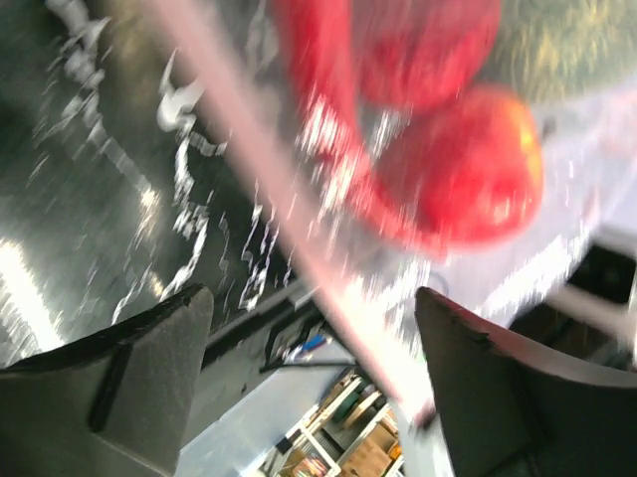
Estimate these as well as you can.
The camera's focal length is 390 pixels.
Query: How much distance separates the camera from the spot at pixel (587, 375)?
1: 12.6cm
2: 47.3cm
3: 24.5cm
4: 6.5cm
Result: 4
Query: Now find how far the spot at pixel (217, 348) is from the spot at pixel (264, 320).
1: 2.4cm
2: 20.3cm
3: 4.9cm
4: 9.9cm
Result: 3
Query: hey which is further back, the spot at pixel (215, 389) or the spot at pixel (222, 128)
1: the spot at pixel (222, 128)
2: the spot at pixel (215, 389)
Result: 2
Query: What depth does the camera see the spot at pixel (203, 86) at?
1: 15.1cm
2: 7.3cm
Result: 1
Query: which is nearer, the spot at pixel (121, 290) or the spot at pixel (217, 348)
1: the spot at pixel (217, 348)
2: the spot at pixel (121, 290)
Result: 2
